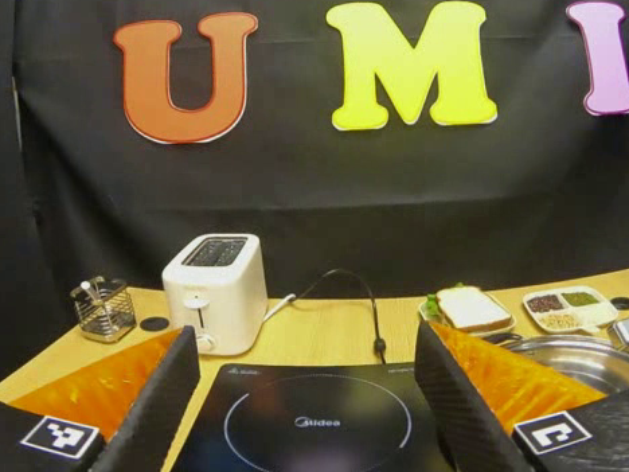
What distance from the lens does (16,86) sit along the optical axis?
750 mm

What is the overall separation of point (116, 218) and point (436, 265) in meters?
0.672

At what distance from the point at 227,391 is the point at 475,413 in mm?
442

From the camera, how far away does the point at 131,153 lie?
0.806m

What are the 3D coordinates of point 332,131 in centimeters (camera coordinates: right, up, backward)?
(3.5, 22.4, -79.1)

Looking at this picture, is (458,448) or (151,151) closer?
(458,448)

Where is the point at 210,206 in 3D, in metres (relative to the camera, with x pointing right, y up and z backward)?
(-0.207, 0.063, -0.839)

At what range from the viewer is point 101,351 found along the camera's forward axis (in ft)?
1.961

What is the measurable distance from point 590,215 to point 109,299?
0.951m

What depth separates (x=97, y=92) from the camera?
765 mm

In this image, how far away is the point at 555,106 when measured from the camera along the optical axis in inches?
29.46

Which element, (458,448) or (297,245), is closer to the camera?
(458,448)

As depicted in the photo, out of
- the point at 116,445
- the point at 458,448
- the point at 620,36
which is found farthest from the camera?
the point at 620,36

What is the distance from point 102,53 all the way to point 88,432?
0.902m

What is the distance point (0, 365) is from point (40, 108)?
0.664 metres

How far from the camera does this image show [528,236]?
835 mm

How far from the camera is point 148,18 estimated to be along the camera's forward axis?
723 mm

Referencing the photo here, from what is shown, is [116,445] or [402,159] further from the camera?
[402,159]

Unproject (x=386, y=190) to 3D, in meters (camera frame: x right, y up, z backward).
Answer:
(0.139, 0.098, -0.819)

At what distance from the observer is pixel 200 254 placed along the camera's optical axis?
2.135 ft

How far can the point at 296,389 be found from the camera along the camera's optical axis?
48.9 cm

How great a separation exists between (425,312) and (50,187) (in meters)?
0.818

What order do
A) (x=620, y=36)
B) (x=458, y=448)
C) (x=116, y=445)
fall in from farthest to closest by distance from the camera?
1. (x=620, y=36)
2. (x=458, y=448)
3. (x=116, y=445)
